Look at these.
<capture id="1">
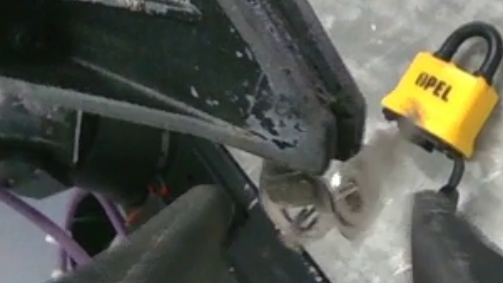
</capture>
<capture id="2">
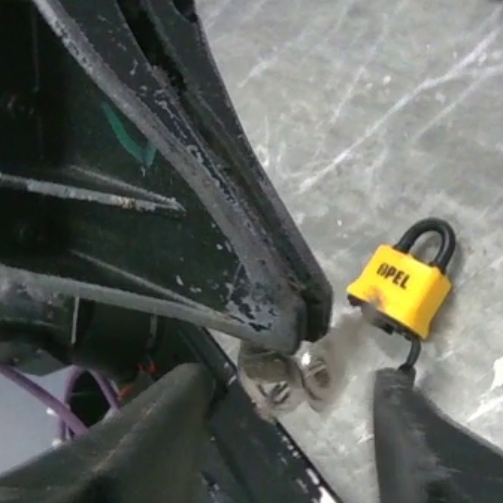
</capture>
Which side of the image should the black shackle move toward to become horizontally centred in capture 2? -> left
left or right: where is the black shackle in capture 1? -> right
